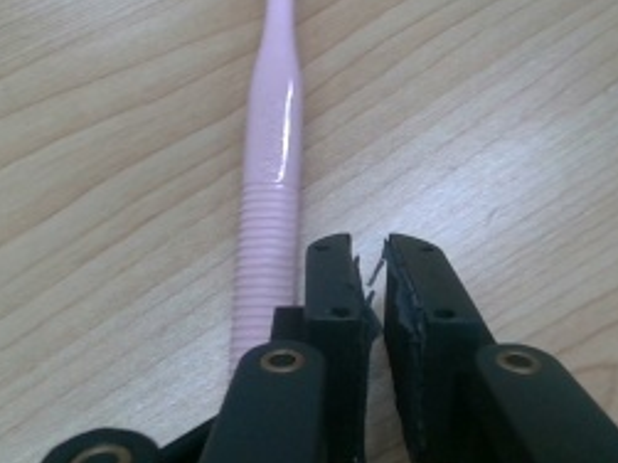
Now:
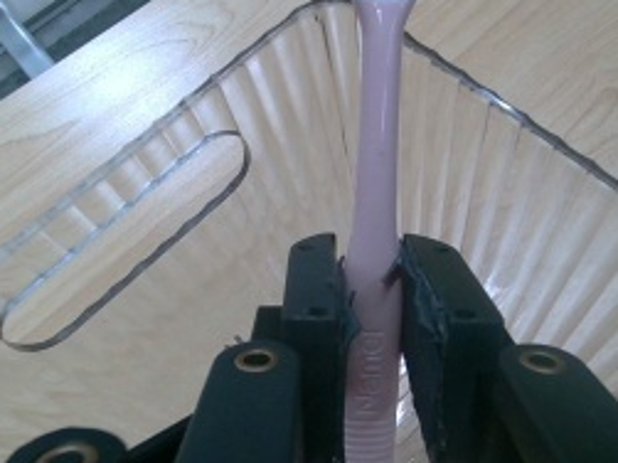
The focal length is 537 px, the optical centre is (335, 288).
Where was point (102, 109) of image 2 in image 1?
out of view
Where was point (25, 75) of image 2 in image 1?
out of view
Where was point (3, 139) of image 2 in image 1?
out of view
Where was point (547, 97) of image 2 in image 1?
out of view
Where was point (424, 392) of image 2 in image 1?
on the gripper
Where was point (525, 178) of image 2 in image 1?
out of view
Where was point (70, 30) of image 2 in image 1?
out of view
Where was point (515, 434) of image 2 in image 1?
on the gripper
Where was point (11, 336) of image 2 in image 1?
out of view
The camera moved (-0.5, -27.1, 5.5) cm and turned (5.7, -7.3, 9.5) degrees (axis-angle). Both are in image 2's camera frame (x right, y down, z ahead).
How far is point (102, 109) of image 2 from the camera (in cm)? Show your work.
In image 1: out of view, so can't triangulate
Depth ~ 25.8 cm
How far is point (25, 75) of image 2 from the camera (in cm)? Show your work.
In image 1: out of view, so can't triangulate
Depth ~ 121.2 cm
